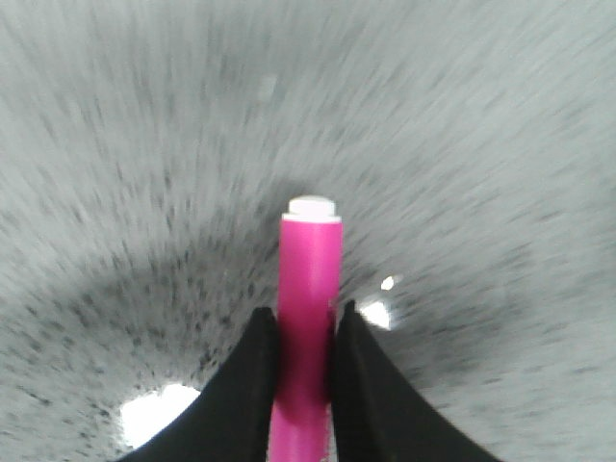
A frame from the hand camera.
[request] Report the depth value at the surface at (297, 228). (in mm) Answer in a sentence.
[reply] Relative to the camera, the surface at (297, 228) sits at a depth of 106 mm.
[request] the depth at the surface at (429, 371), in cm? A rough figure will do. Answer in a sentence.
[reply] The camera is separated from the surface at (429, 371) by 16 cm.
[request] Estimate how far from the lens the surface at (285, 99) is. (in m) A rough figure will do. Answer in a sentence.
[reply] The distance between the lens and the surface at (285, 99) is 0.16 m.
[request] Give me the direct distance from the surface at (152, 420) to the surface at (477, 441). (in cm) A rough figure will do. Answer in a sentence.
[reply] The surface at (477, 441) lies at a distance from the surface at (152, 420) of about 11 cm.
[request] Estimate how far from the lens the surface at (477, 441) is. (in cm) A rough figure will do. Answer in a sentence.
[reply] The surface at (477, 441) has a depth from the camera of 16 cm.
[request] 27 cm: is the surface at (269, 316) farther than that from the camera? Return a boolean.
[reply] False
